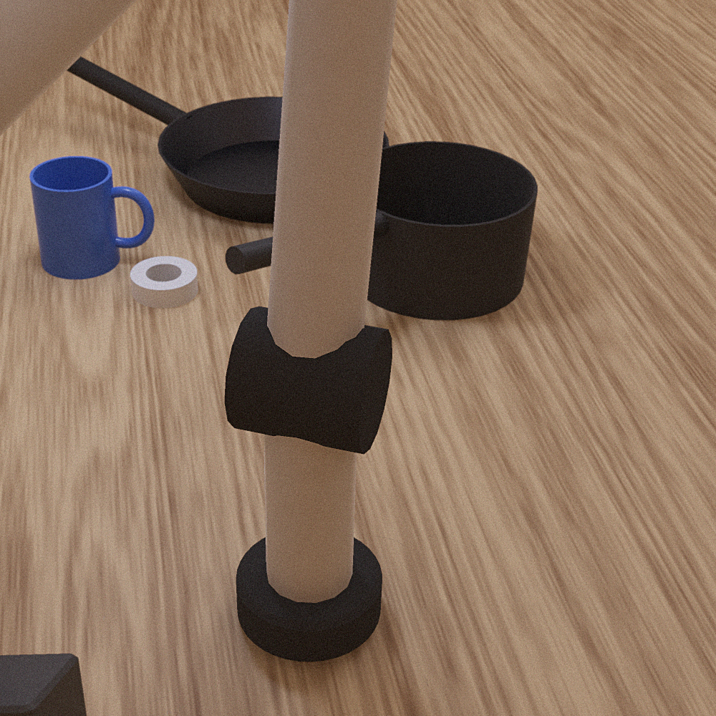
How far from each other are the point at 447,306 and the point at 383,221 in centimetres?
9.7

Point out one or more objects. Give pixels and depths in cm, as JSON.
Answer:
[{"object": "mug", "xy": [81, 217], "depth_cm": 107.8}]

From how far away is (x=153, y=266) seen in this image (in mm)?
1100

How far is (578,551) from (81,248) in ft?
1.739

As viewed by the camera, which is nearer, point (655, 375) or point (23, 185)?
point (655, 375)

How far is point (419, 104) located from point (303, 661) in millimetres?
879

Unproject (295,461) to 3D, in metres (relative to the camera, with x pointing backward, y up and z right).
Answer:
(-0.679, -0.058, -0.035)

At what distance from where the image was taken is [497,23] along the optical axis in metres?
1.716

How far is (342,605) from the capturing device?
2.429 ft

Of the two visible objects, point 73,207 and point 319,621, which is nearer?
point 319,621

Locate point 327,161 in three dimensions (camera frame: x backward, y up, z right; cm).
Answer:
(-60.7, 9.8, -1.5)

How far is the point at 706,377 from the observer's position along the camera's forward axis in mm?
1012

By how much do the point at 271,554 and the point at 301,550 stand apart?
2.7 cm

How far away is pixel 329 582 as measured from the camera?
73.6 centimetres

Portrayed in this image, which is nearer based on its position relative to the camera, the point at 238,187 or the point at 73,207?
the point at 73,207

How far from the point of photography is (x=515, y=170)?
112.5 centimetres

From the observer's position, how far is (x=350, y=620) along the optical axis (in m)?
0.735

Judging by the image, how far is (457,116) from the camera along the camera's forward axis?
1.443m
